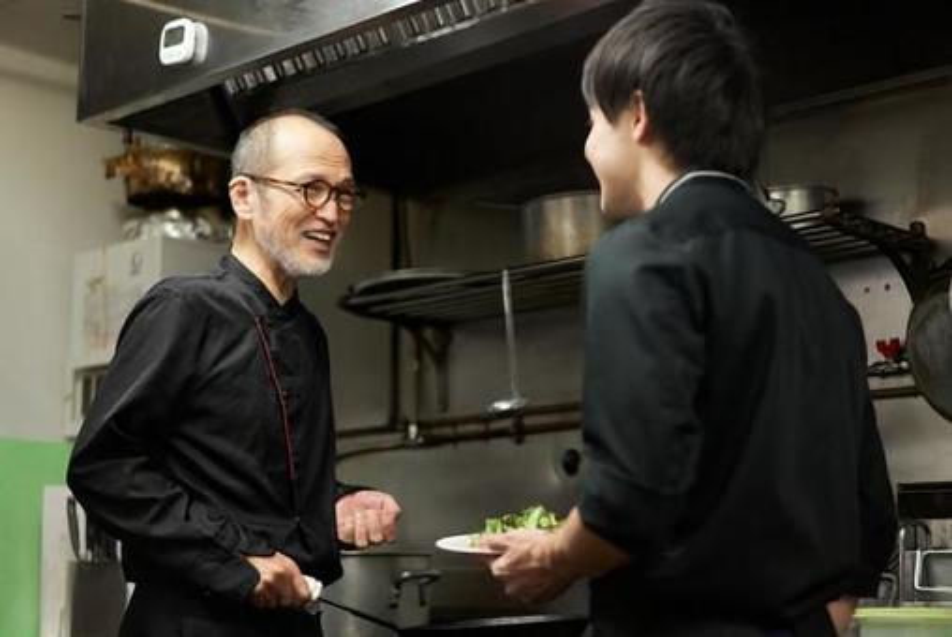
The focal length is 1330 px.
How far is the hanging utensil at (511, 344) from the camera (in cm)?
242.6
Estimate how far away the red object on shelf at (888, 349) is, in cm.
221.3
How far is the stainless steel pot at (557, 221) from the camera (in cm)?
239.3
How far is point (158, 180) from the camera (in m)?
3.084
